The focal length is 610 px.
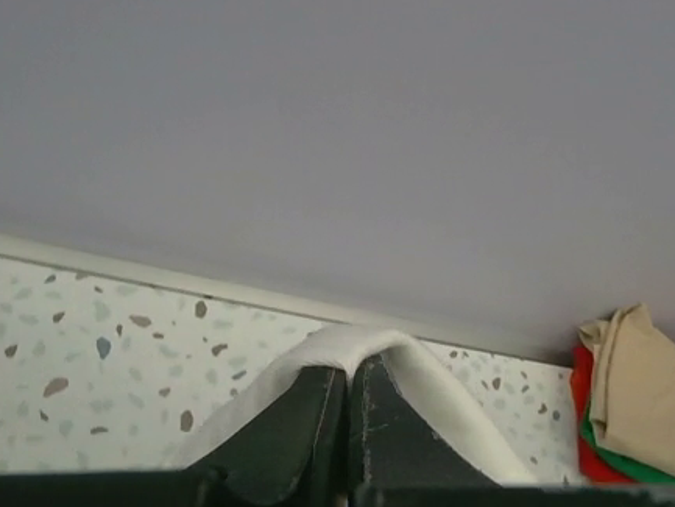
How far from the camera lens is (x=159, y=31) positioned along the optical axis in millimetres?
435

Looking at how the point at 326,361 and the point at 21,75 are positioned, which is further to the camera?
the point at 21,75

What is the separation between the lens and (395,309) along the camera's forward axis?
0.751m

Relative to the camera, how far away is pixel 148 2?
1.367 ft

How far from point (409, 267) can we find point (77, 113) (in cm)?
36.4

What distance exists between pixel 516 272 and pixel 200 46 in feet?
1.424

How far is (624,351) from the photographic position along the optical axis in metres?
0.753

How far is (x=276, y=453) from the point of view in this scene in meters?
0.081

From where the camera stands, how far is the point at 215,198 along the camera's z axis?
22.87 inches

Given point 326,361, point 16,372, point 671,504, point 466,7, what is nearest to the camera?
point 671,504

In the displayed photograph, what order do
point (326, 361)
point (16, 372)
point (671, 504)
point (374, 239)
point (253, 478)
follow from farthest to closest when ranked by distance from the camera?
point (374, 239), point (16, 372), point (326, 361), point (253, 478), point (671, 504)

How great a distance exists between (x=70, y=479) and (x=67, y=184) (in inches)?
22.75

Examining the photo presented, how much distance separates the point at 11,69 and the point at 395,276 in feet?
1.369

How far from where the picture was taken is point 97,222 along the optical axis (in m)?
0.604

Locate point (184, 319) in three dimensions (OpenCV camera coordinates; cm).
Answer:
(-15.4, 6.6, 63.1)

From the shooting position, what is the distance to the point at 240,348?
639 millimetres

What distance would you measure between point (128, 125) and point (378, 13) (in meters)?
0.224

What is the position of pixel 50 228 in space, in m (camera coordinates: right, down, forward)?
(-0.277, -0.024, 0.610)

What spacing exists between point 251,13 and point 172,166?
173 millimetres

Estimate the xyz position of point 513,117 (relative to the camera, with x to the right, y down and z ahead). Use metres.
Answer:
(0.150, -0.115, 0.504)

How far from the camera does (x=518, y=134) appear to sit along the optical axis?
1.706 feet

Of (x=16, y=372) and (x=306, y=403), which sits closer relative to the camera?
(x=306, y=403)
